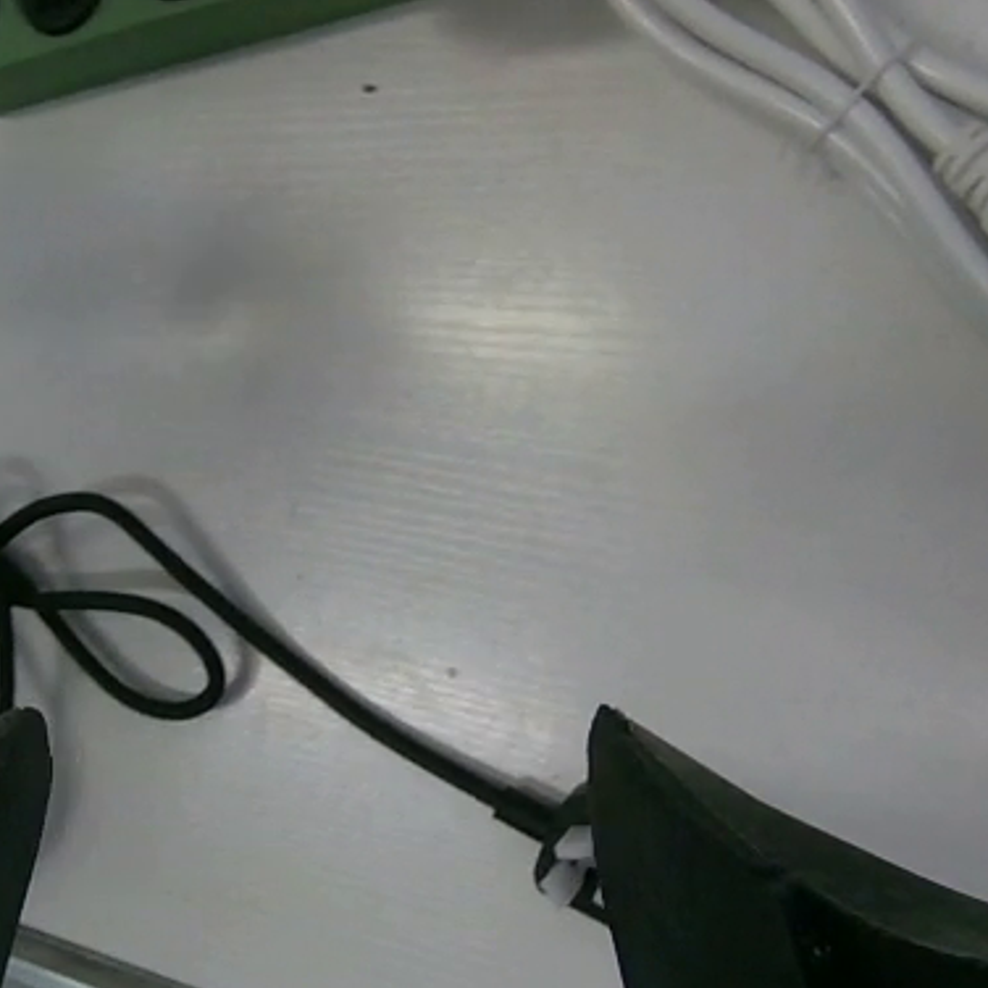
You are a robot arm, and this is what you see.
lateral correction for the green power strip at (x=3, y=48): left
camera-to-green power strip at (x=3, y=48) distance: 338 millimeters
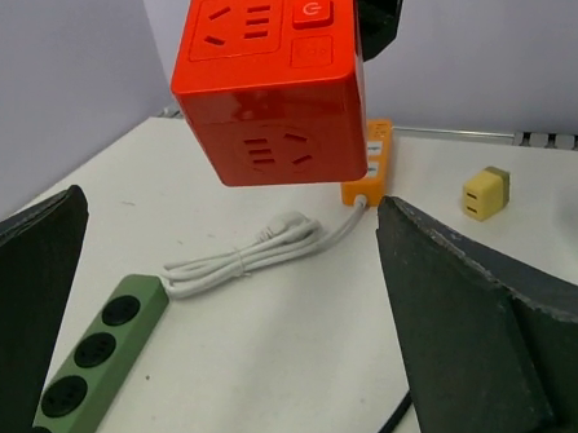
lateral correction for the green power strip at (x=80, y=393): left
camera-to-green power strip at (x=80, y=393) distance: 398 millimeters
